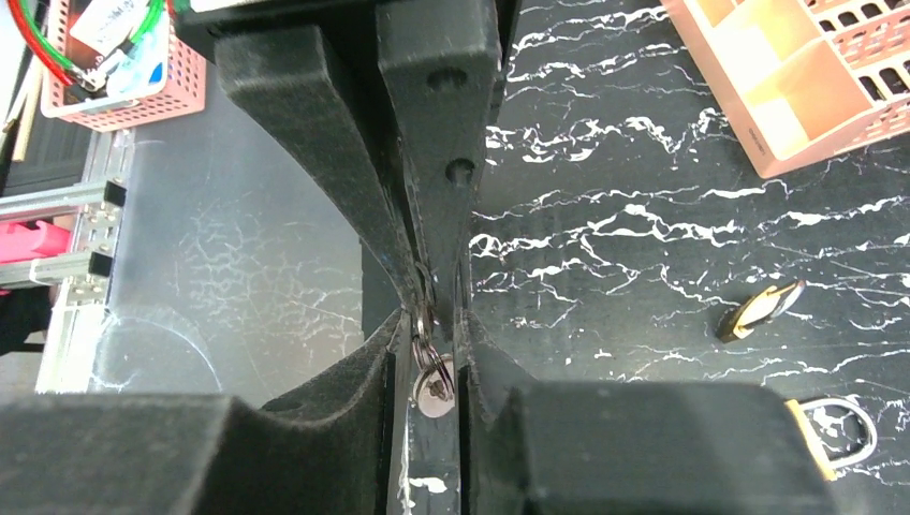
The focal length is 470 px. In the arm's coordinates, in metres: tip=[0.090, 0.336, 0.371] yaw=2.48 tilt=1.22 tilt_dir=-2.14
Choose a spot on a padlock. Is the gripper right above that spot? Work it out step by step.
Padlock: pixel (828, 466)
Where the gripper would land: (443, 326)
Gap right in the image: about 0.057 m
Gap up in the image: about -0.036 m
Image right, in the arm's axes = (cos(yaw), sin(yaw)) = (cos(2.48), sin(2.48)) = (-0.789, 0.614)
Image up, in the arm's axes = (-sin(yaw), cos(yaw)) = (-0.614, -0.789)
Move = gap right * image right + gap up * image up = 0.057 * (-0.789, 0.614) + (-0.036) * (-0.614, -0.789) = (-0.023, 0.063) m
Target = tip + move = (0.090, 0.336) + (-0.023, 0.063) = (0.067, 0.399) m
Distance to move = sqrt((-0.023)^2 + 0.063^2) = 0.067 m
Lined up (within 0.02 m)? 0.067 >= 0.02, so no
